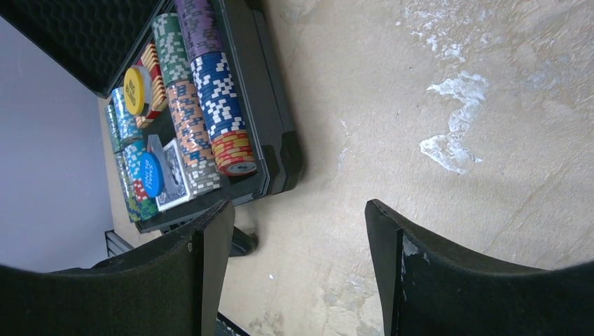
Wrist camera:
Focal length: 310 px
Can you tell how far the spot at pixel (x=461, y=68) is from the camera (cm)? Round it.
18 centimetres

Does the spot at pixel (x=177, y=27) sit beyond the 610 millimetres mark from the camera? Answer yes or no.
No

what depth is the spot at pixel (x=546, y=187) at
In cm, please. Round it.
16 centimetres

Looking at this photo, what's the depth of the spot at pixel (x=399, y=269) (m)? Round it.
0.10 metres

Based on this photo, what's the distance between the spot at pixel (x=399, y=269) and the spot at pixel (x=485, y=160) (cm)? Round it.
12 centimetres

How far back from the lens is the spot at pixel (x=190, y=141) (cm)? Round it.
28 centimetres

